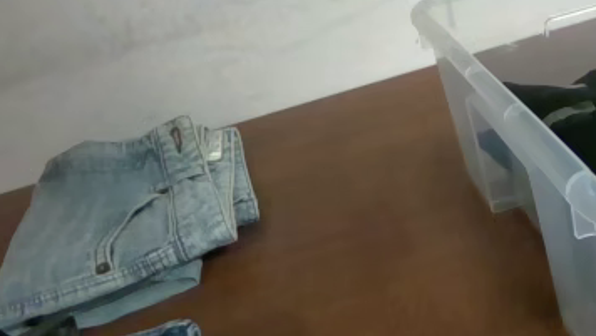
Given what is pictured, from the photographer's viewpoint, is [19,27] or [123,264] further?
[19,27]

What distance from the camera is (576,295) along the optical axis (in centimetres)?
23.4

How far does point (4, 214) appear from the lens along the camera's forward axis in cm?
62.4

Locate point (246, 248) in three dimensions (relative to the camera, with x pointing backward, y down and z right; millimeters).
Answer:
(-432, 62, -38)

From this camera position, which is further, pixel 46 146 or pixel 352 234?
pixel 46 146

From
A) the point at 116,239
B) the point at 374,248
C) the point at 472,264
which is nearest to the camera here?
the point at 472,264

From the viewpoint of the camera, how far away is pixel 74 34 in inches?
23.29

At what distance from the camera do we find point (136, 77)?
61.7 cm

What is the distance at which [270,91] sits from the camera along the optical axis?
2.064 feet

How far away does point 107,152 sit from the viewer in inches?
22.38

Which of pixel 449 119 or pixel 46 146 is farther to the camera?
pixel 46 146

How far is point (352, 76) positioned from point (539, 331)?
398 mm

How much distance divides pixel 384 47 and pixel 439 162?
0.686ft

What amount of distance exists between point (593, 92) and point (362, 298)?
0.196 metres

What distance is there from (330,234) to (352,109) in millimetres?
208

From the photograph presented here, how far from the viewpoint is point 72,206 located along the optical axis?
498 millimetres

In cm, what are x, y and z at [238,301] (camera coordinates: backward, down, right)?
(-38.2, 9.2, -3.9)

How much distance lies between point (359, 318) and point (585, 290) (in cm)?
14.9

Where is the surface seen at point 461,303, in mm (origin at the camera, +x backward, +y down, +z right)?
(-317, 80, 97)

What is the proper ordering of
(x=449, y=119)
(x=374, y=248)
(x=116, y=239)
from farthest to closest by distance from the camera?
(x=449, y=119) > (x=116, y=239) > (x=374, y=248)

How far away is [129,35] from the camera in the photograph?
0.594m

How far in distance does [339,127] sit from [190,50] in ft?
0.612

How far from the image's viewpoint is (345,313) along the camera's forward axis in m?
0.340
